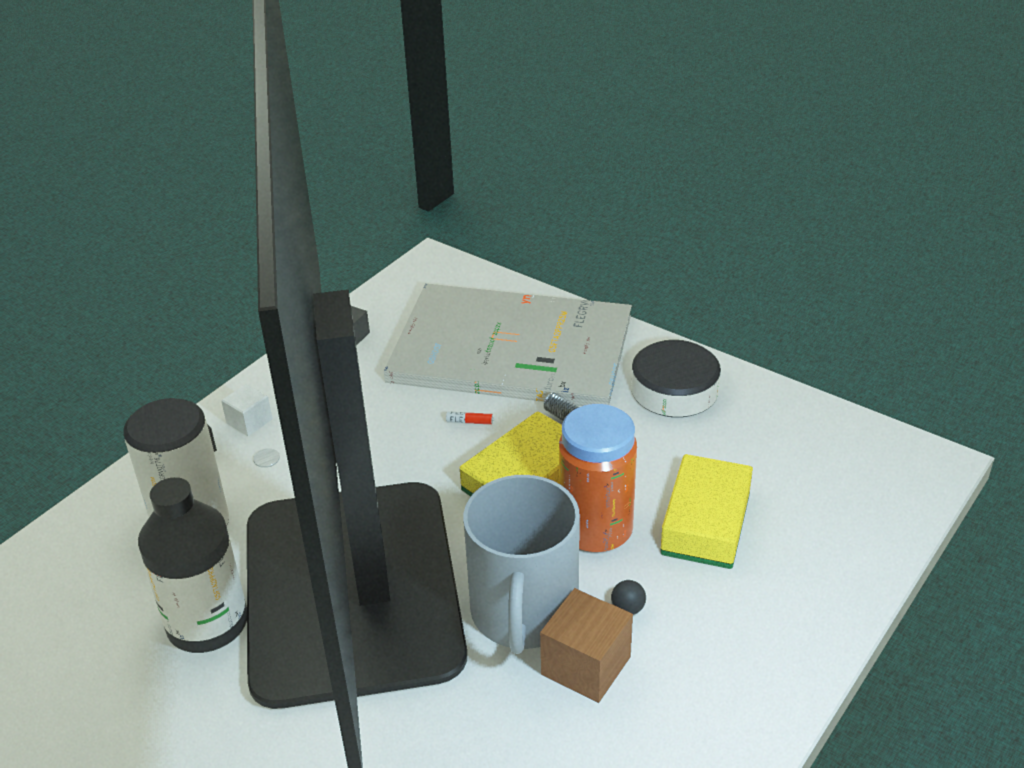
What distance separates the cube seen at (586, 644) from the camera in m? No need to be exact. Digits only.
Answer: 0.9
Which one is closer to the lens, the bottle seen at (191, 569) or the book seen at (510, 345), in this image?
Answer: bottle
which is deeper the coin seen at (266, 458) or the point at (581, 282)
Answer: point at (581, 282)
